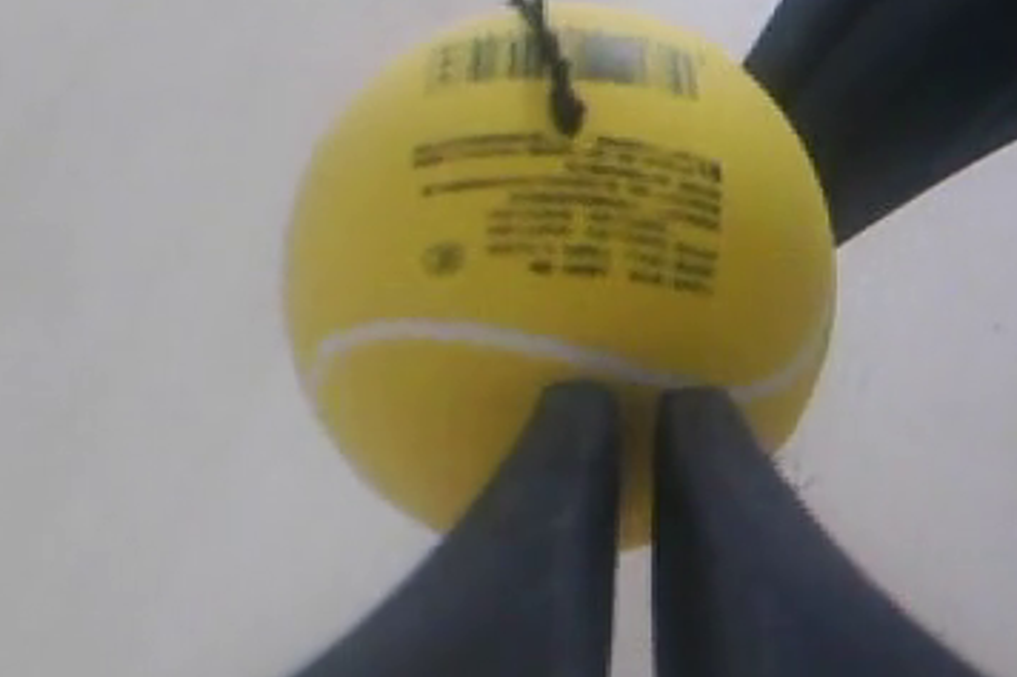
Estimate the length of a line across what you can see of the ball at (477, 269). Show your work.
Real span ≈ 5.3 cm
Edge pixels: (286, 316), (819, 185)
Apparent span = √((819 − 286)² + (316 − 185)²) = 549 px
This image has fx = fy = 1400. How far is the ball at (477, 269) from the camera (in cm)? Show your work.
Distance = focal length × real span / apparent span = 1400 × 5.3 / 549 = 13.5 cm
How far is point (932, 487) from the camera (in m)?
0.321
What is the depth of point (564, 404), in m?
0.111
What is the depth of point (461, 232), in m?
0.126
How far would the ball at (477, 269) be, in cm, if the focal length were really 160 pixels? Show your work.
Distance = focal length × real span / apparent span = 160 × 5.3 / 549 = 1.5 cm
